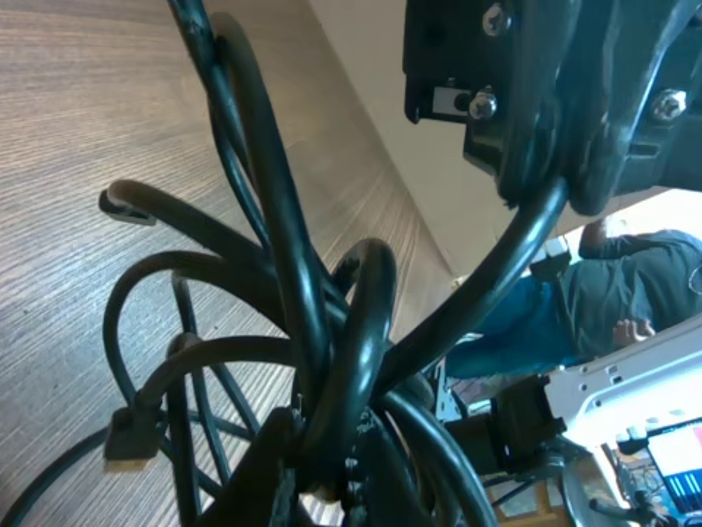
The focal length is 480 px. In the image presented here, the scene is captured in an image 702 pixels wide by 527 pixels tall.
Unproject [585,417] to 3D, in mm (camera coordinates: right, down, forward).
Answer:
(210, 138, 435)

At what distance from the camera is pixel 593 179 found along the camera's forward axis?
0.077m

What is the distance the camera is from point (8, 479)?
18.4cm

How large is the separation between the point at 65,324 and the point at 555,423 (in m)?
0.416

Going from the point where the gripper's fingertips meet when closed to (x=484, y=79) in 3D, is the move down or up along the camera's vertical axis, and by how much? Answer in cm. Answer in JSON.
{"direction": "up", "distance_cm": 8.8}

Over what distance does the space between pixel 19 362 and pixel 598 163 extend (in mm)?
237

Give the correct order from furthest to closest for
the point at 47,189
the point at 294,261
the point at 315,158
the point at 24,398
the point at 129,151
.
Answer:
the point at 315,158
the point at 129,151
the point at 47,189
the point at 24,398
the point at 294,261

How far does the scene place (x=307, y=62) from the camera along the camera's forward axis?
718 millimetres

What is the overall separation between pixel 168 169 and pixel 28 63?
10.7 cm

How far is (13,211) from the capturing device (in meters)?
0.229

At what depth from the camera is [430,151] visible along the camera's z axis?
930 mm

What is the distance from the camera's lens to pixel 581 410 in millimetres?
436

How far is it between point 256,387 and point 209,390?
0.046 m

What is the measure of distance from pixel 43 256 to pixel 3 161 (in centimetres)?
5.4

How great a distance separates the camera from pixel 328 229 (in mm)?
557

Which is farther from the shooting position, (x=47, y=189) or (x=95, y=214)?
(x=95, y=214)

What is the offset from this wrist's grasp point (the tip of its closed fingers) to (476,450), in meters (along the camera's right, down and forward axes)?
(0.135, 0.158, 0.400)

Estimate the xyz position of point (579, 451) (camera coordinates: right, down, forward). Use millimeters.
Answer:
(214, 177, 455)

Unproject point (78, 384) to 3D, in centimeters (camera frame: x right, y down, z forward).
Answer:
(-13.5, 6.0, 22.5)

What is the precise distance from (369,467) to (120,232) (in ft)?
0.869

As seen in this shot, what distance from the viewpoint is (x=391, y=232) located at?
764 mm

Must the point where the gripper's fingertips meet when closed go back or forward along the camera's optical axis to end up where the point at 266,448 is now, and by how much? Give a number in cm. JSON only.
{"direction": "back", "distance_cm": 2.2}

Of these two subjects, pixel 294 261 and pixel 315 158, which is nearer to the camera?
pixel 294 261

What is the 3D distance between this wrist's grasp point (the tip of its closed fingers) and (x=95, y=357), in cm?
19.2

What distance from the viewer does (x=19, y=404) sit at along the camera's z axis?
0.199 m

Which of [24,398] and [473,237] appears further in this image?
[473,237]

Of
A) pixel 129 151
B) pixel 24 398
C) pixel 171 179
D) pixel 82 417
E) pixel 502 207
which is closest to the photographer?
pixel 24 398
